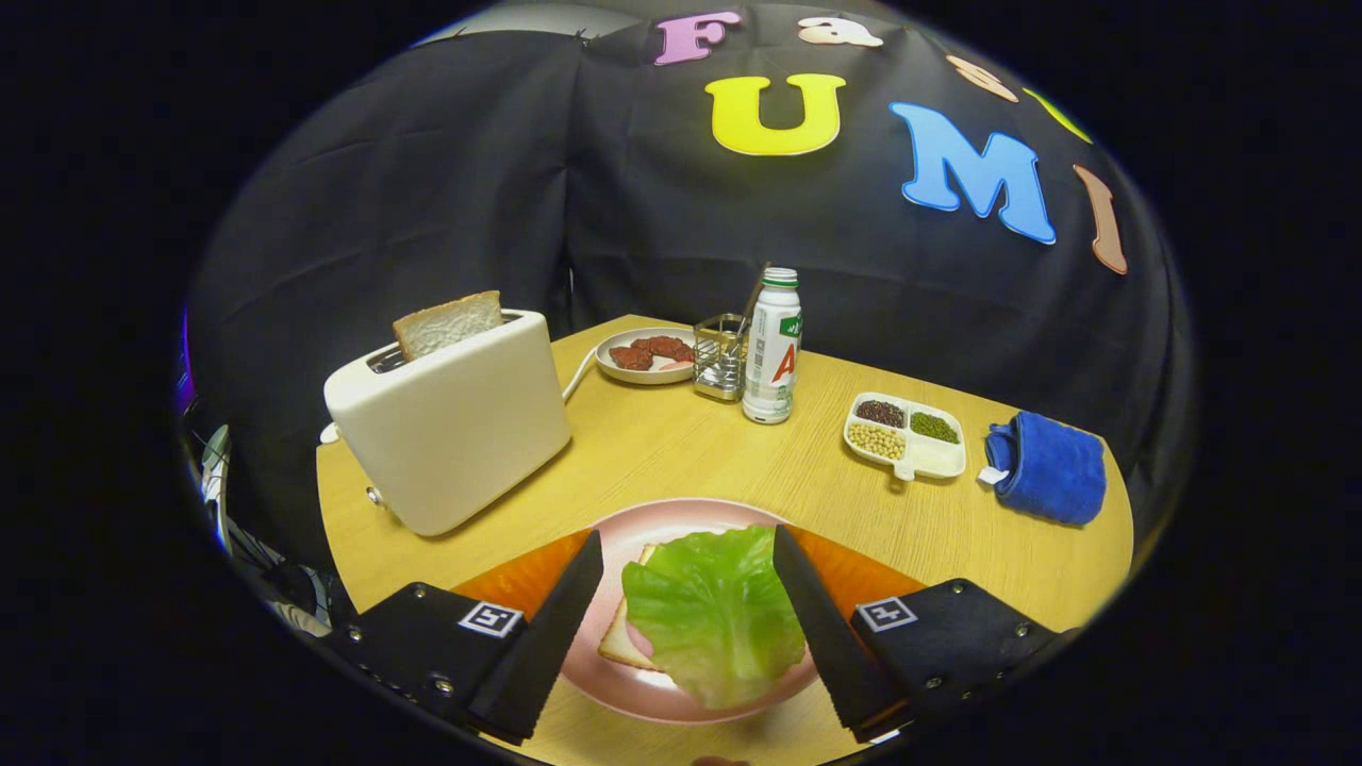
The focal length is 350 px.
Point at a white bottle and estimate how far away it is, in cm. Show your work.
Pixel: (774, 345)
Endpoints: (748, 344), (799, 348)
Size in pixels = √((799 - 748)² + (348 - 344)²) = 51 px
Physical size ≈ 5.7 cm
Depth = focal length × physical size / size in pixels = 350 × 5.7 / 51 = 39.1 cm
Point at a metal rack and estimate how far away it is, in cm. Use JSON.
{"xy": [720, 356], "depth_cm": 45.0}
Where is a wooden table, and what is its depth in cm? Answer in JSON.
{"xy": [661, 447], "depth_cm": 37.9}
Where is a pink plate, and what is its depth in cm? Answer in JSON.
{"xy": [681, 517], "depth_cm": 26.6}
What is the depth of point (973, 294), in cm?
46.7
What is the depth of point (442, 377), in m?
0.21
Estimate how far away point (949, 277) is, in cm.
48.0
